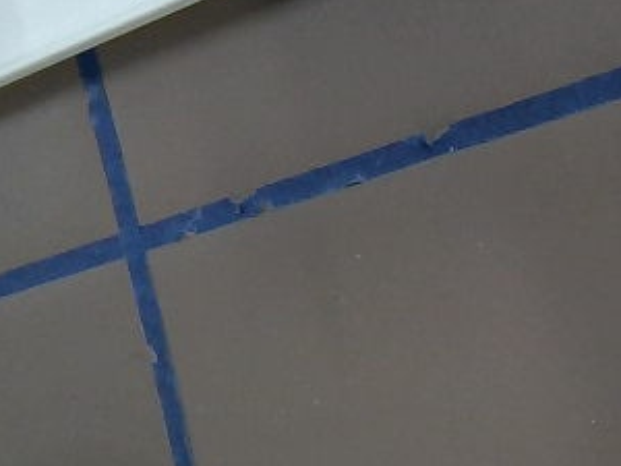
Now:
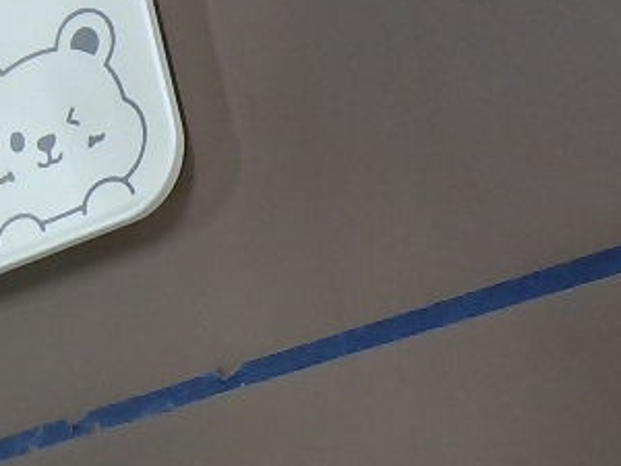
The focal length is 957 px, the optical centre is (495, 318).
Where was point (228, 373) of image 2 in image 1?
[434, 136]
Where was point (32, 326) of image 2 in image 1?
[185, 88]
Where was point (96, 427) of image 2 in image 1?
[268, 206]
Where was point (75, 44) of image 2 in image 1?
out of view
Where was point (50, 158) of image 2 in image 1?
out of view
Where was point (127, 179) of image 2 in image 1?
out of view
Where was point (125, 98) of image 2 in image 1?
out of view
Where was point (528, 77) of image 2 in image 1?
out of view
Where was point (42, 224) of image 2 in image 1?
out of view
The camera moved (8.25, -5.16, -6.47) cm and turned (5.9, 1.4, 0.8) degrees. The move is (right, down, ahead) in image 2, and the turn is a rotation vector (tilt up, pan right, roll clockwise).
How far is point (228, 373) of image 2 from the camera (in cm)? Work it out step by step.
Same point in image 1: (434, 136)
Lens distortion: small
With the camera's turn undone = (434, 136) rotated by (-5.9, -1.4, -0.8) degrees = (410, 237)
Parallax in x = 410 - 228 = 182 px
Pixels from centre = 410 - 495 = -85 px
Depth = (focal length * move right - pixels from centre * move ahead) / parallax = (957 * 8.25 - (-85) * (-6.47)) / 182 = (7895.25 - 549.95) / 182 = 7345.3 / 182 = 40.4 cm
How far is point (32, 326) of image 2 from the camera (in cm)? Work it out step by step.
Same point in image 1: (185, 88)
Lens distortion: small
With the camera's turn undone = (185, 88) rotated by (-5.9, -1.4, -0.8) degrees = (163, 193)
Parallax in y = 193 - 326 = -133 px
Pixels from centre = 193 - 318 = -125 px
Depth = (focal length * move down - pixels from centre * move ahead) / parallax = (957 * (-5.16) - (-125) * (-6.47)) / (-133) = (-4938.12 - 808.75) / (-133) = -5746.87 / (-133) = 43.2 cm
